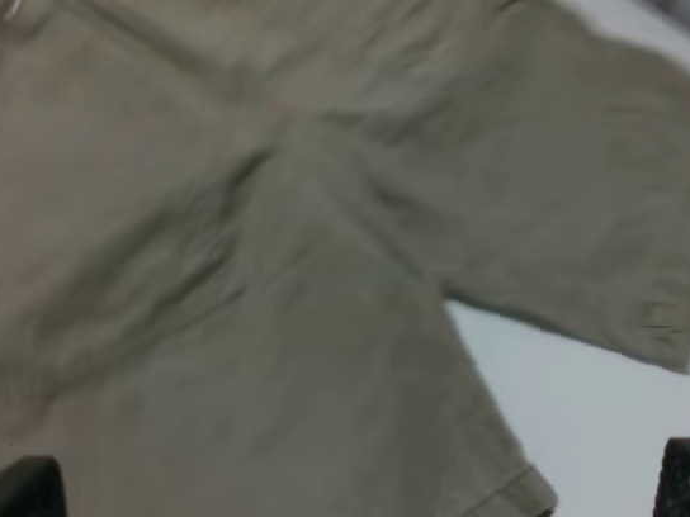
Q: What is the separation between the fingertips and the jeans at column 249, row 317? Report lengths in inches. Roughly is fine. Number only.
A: 11
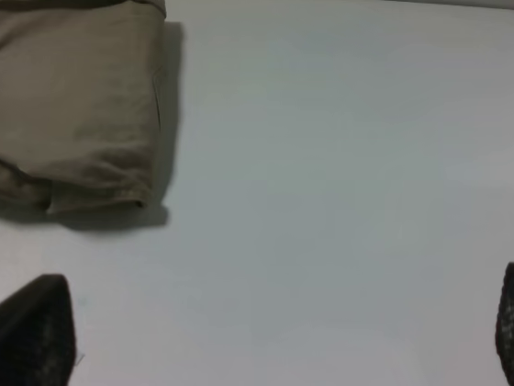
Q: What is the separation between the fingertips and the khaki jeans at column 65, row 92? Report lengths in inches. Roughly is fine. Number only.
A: 16
